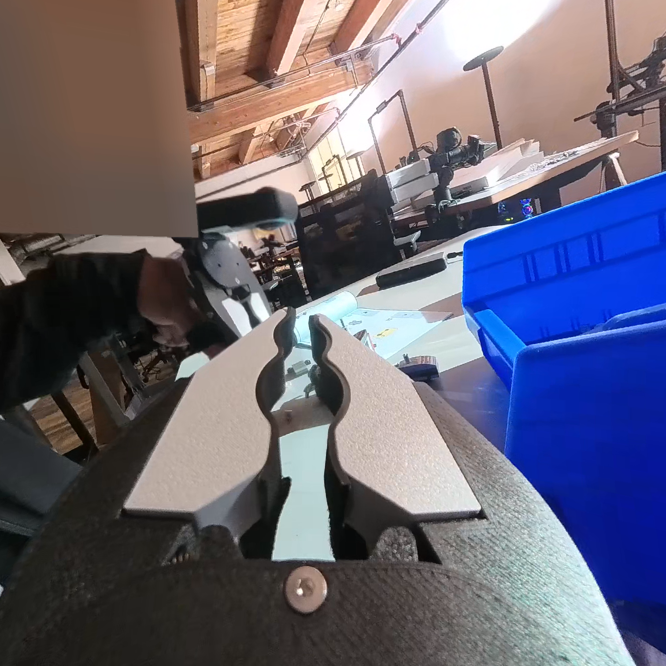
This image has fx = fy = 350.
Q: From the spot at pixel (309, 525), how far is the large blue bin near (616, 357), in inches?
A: Approximately 7.2 inches.
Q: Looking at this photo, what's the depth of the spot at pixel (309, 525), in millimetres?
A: The depth is 216 millimetres.
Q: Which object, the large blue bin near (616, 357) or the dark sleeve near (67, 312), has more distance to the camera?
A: The dark sleeve is farther.
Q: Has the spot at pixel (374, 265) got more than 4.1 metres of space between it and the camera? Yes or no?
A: No
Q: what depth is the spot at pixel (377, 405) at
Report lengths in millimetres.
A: It's 89 millimetres away.
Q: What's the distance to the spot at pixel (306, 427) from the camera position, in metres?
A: About 0.321 metres from the camera.
